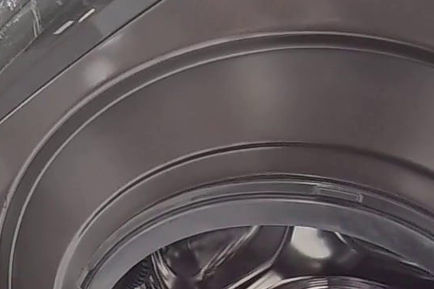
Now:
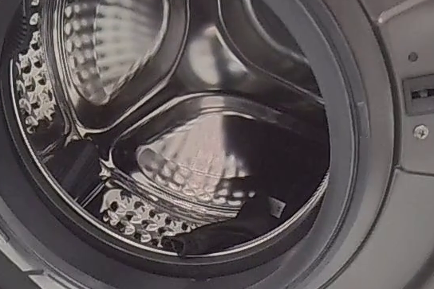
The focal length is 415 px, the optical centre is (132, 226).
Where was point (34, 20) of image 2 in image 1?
[151, 250]
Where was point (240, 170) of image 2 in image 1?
out of view
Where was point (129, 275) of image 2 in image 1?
out of view
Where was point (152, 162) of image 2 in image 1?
out of view
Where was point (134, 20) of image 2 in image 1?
hidden
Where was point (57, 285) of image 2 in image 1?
out of view
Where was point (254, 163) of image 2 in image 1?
out of view
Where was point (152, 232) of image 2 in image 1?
out of view
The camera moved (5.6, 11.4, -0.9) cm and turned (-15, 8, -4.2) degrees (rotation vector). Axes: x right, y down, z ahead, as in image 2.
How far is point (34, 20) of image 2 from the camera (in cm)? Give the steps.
Same point in image 1: (151, 250)
Lens distortion: too large to triangulate
Depth by eye ≈ 34.0 cm
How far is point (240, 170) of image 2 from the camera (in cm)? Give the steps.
Same point in image 1: out of view, so can't triangulate
Depth by eye ≈ 58.3 cm
